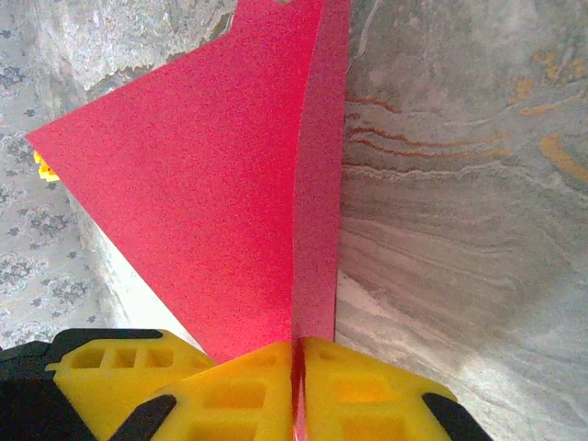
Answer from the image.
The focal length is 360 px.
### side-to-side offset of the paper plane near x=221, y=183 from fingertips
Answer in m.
It comes to 0.025 m left.

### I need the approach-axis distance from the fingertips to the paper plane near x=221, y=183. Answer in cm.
Approx. 4.3 cm.

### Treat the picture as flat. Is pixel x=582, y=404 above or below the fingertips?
In the picture, pixel x=582, y=404 is below the fingertips.

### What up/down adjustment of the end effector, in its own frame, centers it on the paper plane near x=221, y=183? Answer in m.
Go 0.032 m up.

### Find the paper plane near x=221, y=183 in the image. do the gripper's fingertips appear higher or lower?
The gripper's fingertips are lower in the image.

